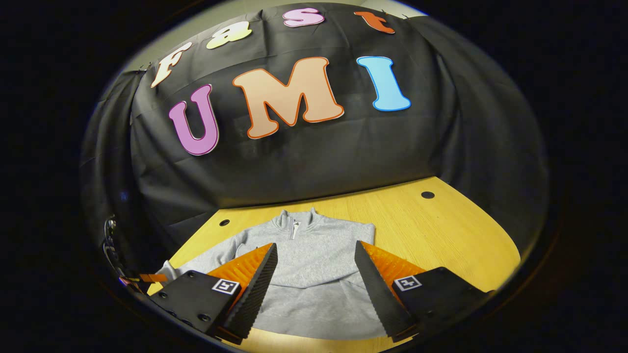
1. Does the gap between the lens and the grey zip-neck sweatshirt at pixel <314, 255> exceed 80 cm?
no
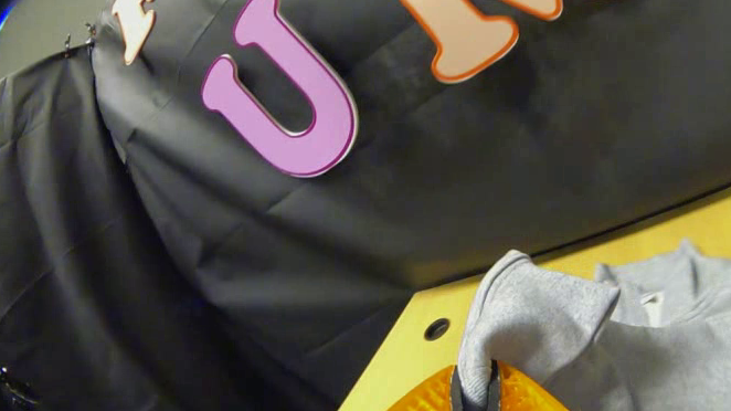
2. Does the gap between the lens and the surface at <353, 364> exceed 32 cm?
yes
